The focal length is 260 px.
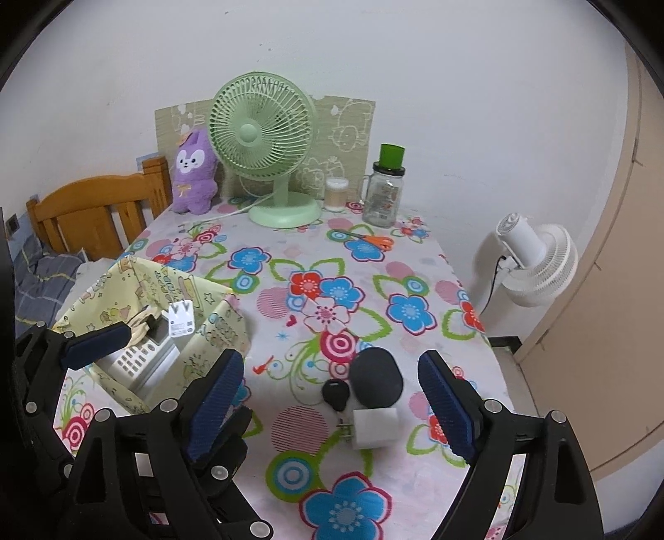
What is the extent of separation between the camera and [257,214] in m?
0.545

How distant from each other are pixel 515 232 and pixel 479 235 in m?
0.196

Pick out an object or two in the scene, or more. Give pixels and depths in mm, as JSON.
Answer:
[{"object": "black car key", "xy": [335, 395], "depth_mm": 263}, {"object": "white floor fan", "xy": [535, 261], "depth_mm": 552}, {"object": "black oval pouch", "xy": [377, 382], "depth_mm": 258}, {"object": "white rectangular block", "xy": [377, 428], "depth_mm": 216}]

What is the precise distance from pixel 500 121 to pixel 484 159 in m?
0.133

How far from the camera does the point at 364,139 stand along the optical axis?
22.30 inches

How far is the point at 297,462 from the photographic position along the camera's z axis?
20.4 centimetres

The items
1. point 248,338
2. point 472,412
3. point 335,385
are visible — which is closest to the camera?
point 472,412

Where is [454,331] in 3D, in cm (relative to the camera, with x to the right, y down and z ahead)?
(18.8, 7.1, 34.8)

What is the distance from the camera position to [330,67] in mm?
438

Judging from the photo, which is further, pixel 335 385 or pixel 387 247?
pixel 387 247

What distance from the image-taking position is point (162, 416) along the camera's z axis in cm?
6.2

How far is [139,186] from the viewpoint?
1.836 feet

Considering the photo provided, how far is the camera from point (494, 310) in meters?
0.993

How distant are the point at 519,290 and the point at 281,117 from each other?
2.366 feet

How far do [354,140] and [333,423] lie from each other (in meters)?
0.605

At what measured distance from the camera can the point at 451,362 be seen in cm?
30.6

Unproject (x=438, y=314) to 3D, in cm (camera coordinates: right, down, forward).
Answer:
(17.0, 4.6, 37.3)

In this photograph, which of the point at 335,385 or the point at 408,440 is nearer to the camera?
the point at 408,440
